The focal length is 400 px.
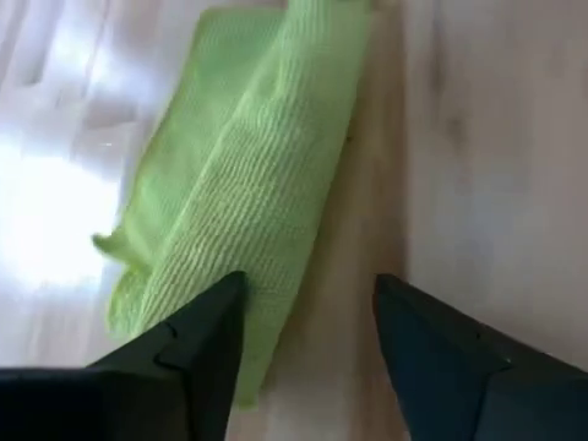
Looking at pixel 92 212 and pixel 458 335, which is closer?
pixel 458 335

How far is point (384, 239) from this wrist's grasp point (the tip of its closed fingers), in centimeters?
2.8

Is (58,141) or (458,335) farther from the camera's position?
(58,141)

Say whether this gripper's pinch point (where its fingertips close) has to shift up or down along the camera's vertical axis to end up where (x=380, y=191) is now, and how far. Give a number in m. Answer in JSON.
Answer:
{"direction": "up", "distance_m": 0.029}

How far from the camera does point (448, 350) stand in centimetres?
7.0

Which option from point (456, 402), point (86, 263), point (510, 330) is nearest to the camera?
point (456, 402)

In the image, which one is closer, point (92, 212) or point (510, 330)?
point (510, 330)

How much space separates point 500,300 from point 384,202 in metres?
0.043

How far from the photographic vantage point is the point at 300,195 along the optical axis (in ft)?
0.374

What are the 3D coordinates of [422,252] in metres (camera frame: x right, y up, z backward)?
(0.037, -0.009, -0.116)

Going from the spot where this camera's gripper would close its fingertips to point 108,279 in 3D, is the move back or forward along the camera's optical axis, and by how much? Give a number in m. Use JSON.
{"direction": "forward", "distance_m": 0.055}

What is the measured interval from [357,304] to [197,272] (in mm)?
48

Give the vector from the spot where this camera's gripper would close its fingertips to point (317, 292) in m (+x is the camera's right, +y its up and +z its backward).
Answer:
(0.001, -0.002, -0.016)

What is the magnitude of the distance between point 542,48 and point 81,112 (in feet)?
0.676

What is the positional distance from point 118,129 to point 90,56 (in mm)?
63

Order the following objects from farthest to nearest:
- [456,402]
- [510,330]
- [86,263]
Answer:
[86,263], [510,330], [456,402]

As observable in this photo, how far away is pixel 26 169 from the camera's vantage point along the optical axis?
0.210 metres

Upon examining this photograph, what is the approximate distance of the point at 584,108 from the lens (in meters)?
0.114

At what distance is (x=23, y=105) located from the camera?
231 mm

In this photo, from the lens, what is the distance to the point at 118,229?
0.522 ft

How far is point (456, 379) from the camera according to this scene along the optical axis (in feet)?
0.225

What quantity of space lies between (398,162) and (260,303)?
62 mm

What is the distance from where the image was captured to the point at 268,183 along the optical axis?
0.110 metres

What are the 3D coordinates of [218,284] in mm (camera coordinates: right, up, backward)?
(-18, -15, -94)

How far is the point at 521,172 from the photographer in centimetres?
11.4

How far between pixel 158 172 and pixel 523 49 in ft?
0.434

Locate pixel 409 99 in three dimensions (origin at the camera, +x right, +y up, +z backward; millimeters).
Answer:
(38, 40, -134)
